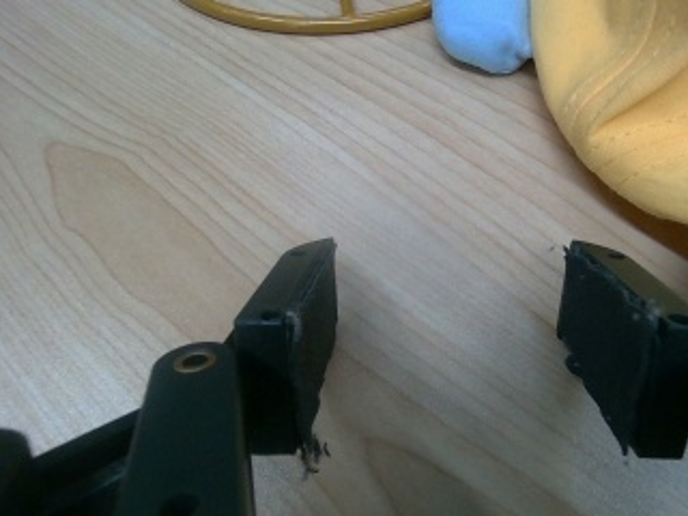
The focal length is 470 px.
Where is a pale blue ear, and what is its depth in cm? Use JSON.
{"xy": [482, 26], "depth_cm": 14.7}
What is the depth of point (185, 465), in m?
0.049
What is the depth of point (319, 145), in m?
0.140
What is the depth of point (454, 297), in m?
0.115
